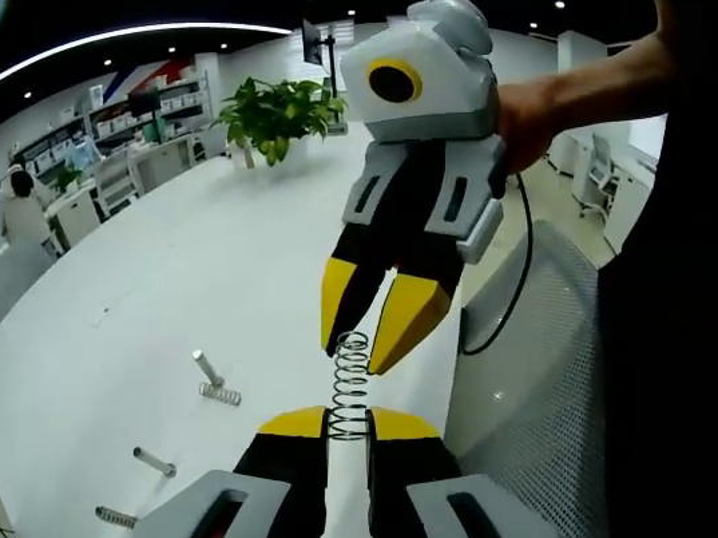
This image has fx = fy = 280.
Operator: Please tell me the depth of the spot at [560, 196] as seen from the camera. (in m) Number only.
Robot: 2.735
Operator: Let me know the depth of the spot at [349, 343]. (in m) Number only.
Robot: 0.130
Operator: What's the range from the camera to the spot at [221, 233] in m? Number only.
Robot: 0.563
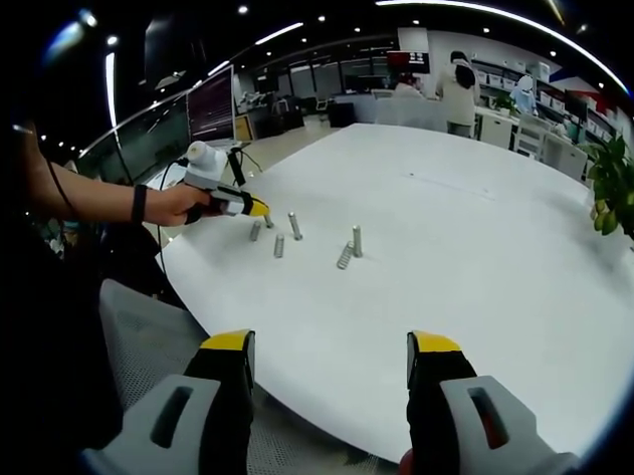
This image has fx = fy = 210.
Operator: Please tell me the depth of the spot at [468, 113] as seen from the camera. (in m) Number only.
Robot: 1.596
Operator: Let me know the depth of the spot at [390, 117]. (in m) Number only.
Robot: 1.109
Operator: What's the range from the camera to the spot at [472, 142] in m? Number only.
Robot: 0.733
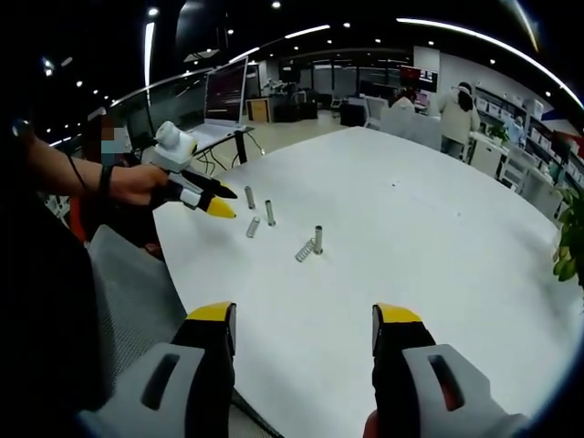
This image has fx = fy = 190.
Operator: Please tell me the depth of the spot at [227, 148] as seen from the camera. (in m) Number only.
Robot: 3.300
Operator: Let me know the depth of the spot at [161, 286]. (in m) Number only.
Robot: 0.286
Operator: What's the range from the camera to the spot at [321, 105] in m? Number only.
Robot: 4.778
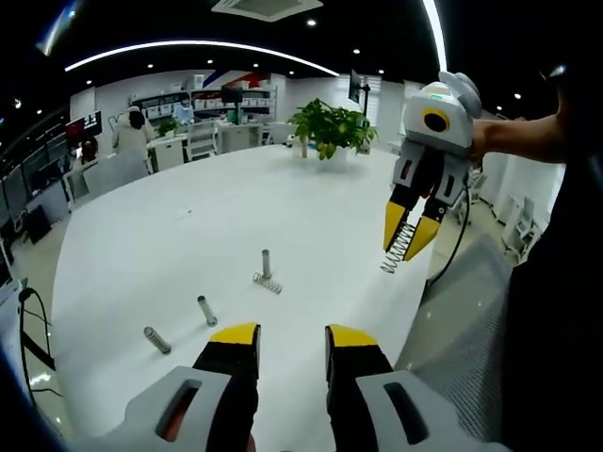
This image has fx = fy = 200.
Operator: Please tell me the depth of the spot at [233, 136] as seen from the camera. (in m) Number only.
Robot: 2.686
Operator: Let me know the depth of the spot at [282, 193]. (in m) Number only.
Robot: 0.633
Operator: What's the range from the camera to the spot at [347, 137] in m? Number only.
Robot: 0.759
